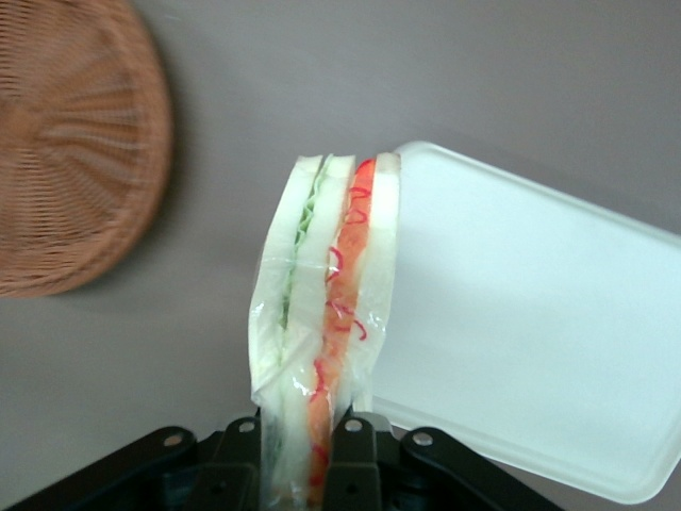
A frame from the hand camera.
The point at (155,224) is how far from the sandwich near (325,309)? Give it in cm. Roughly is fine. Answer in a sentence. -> The 3D distance between the sandwich near (325,309) and the point at (155,224) comes to 31 cm.
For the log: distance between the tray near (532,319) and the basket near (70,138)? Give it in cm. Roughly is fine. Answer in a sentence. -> The segment joining the tray near (532,319) and the basket near (70,138) has a length of 46 cm.
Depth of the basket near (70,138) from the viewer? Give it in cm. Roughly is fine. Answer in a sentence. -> Looking through the camera, the basket near (70,138) is about 37 cm away.
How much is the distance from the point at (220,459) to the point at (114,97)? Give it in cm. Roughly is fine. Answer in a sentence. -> The Euclidean distance from the point at (220,459) to the point at (114,97) measures 36 cm.
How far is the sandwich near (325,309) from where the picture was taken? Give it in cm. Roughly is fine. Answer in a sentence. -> The estimated depth of the sandwich near (325,309) from the camera is 14 cm.
